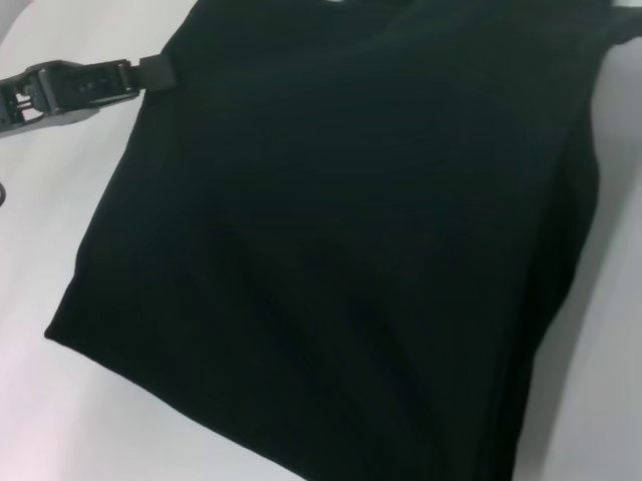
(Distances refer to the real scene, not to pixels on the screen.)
- range the spot at (x=605, y=55) to the spot at (x=54, y=286): 360 mm.
- lens-to-spot at (x=53, y=217) distance: 457 mm.
- sensor-to-spot at (x=603, y=161) distance: 244 mm.
- the spot at (x=54, y=286) camera range: 419 mm.
- camera-nearest of the spot at (x=605, y=55) and the spot at (x=54, y=293): The spot at (x=605, y=55).
